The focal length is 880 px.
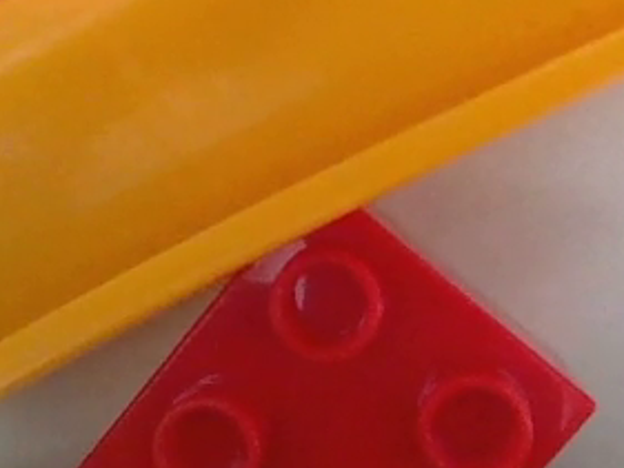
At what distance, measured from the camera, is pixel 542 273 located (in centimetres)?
9.2

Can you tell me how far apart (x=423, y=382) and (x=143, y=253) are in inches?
1.10

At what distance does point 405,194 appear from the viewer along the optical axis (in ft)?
0.305

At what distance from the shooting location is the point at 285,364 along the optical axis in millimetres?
76

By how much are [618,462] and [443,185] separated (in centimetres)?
3.5

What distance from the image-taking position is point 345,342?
7.6cm

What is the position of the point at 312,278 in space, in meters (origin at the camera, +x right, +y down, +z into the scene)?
(0.000, 0.004, 0.076)

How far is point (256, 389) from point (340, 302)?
0.010 m

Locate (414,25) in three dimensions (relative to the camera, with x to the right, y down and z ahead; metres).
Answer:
(0.007, -0.013, 0.055)

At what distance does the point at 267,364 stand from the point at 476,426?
0.019m

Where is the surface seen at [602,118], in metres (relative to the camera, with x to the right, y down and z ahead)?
(0.030, -0.012, 0.090)

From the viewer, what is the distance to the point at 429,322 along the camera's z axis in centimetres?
7.6

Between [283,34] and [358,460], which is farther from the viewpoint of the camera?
[358,460]

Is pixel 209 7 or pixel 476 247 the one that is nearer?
pixel 209 7

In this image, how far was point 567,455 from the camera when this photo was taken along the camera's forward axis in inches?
3.67

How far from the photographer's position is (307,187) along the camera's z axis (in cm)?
5.8

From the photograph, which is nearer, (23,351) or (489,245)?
(23,351)

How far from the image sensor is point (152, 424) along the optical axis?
0.253ft

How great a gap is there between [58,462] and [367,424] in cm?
4.1

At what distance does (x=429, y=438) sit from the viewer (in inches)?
2.94

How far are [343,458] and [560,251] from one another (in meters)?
0.033
